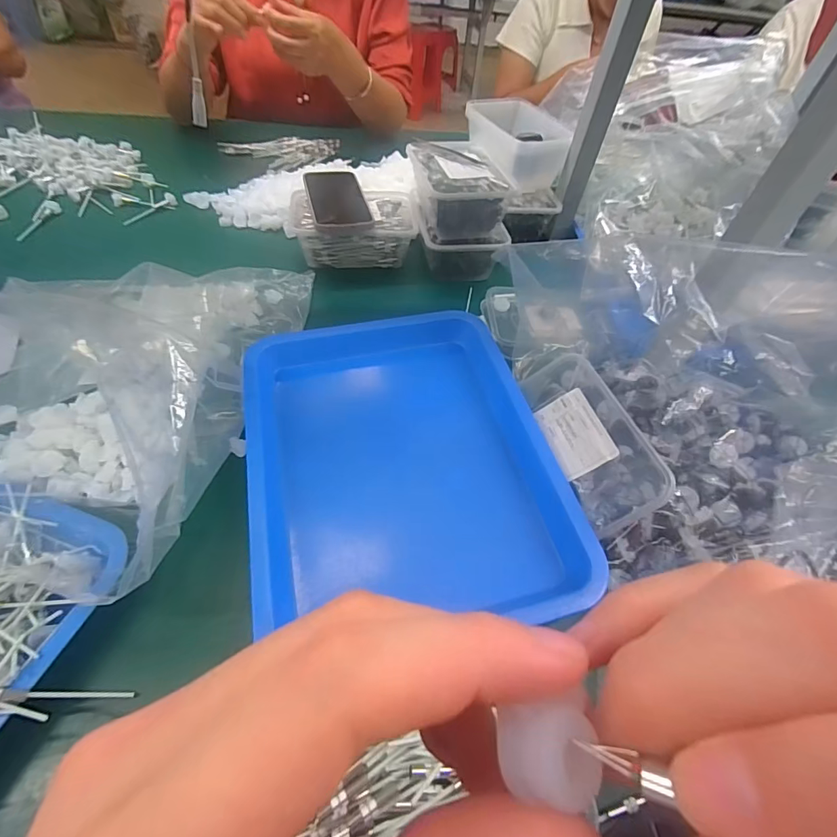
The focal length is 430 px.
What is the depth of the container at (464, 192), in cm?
58.7
